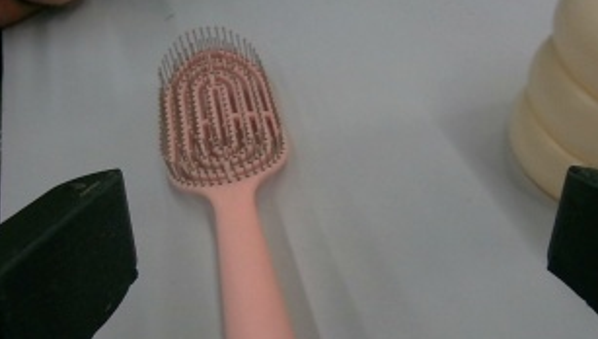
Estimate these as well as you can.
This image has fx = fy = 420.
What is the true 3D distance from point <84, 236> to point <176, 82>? 224 mm
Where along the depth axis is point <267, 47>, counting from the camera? 322 mm
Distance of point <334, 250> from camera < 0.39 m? yes
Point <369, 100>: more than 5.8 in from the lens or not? yes
